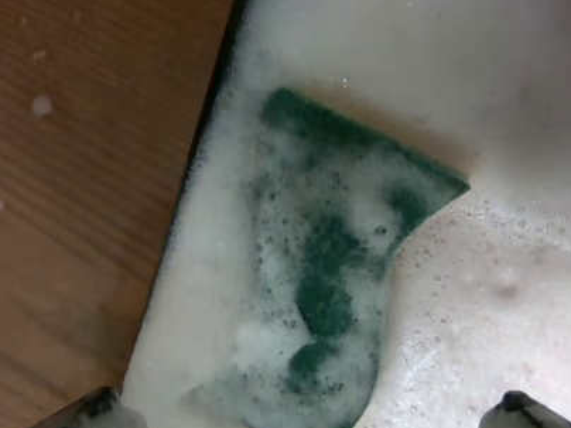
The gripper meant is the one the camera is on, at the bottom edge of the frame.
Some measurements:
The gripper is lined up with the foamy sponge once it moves 1.5 cm right and 2.2 cm up.
